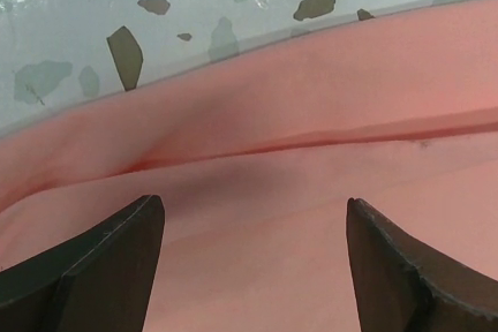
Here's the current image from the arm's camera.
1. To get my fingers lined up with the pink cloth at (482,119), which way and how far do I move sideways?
11.2 centimeters right.
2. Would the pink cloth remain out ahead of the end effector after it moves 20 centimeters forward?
no
